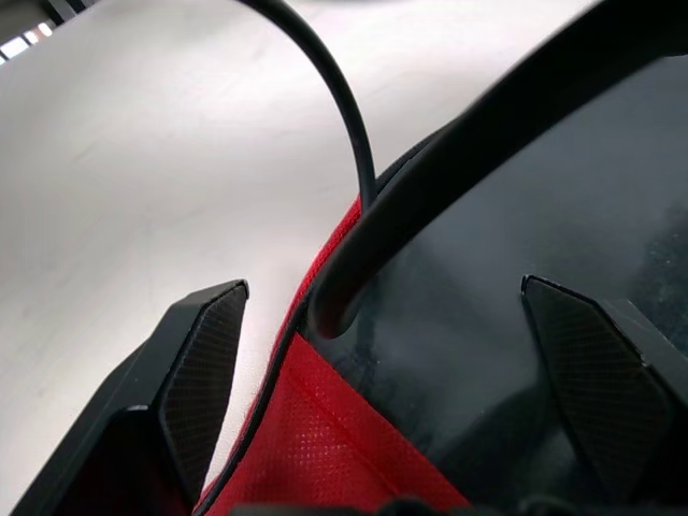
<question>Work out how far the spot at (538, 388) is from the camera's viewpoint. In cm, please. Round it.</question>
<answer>10</answer>
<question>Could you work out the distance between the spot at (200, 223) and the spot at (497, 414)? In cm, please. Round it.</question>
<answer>13</answer>
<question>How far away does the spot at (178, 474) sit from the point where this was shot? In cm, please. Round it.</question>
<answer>6</answer>
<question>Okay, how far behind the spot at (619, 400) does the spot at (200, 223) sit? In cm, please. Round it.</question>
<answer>11</answer>
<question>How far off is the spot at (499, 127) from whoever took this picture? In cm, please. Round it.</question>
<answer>5</answer>
